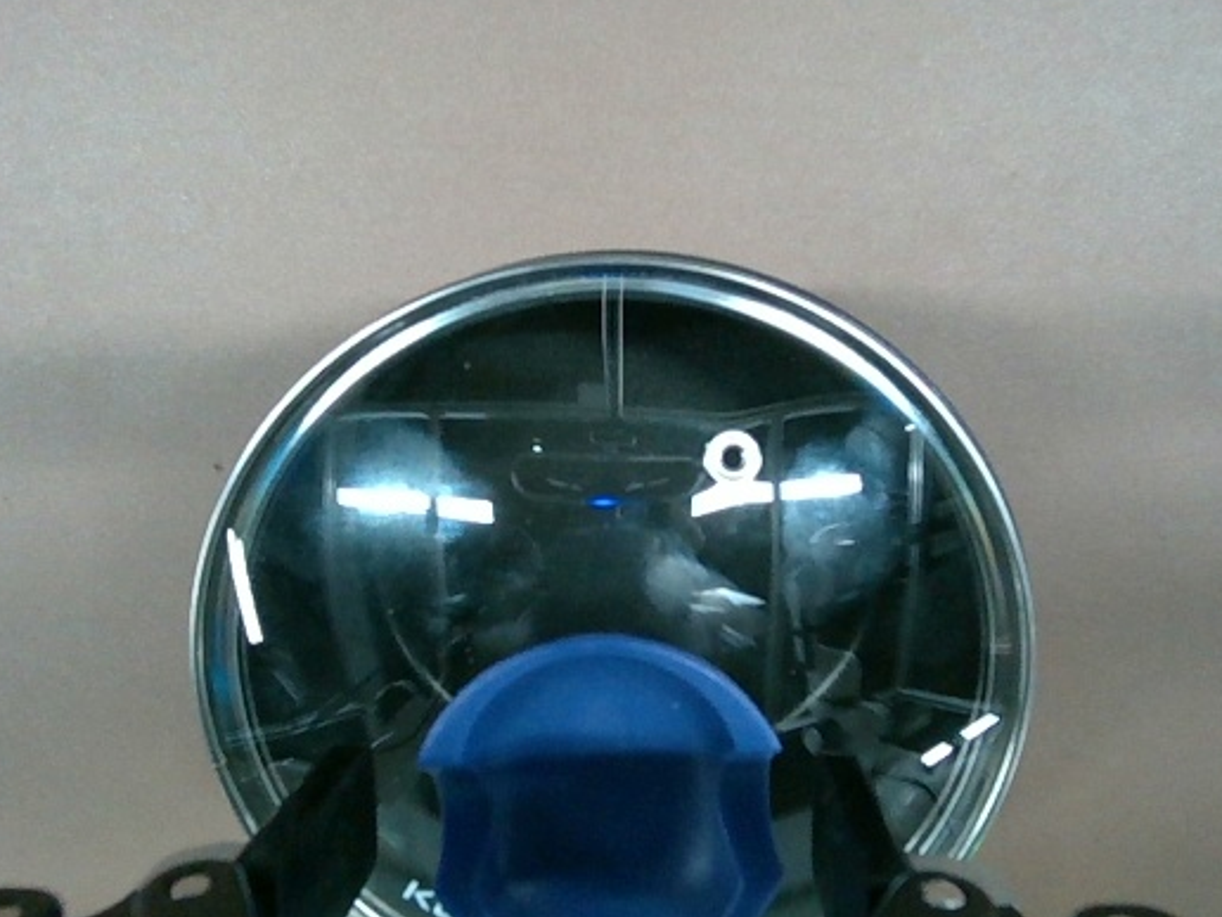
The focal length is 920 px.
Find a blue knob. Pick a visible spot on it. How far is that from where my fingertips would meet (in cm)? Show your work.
Where the fingertips would meet: at (594, 819), depth ≈ 16.4 cm
Blue knob: at (600, 764), depth ≈ 14.1 cm
Forward = object depth - fingertip depth = 14.1 - 16.4 = -2.3 cm
Right of the fingertips ≈ 0.2 cm
Down from the fingertips ≈ -1.7 cm
Total distance = √(forward² + right² + down²) = √((-2.3)² + 0.2² + (-1.7)²) = 2.9 cm
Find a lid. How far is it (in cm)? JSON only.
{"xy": [647, 449], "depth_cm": 17.7}
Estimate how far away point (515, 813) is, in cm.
14.3
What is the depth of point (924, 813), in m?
0.195
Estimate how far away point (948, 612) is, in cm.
18.7
